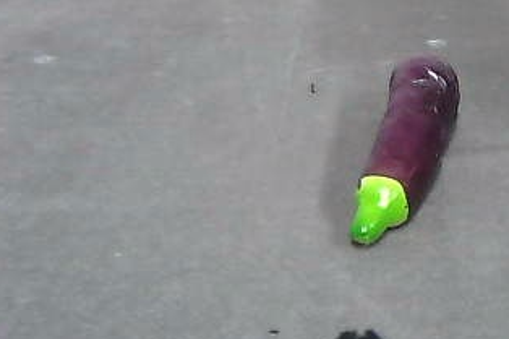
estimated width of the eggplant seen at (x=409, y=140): 3.8 cm.
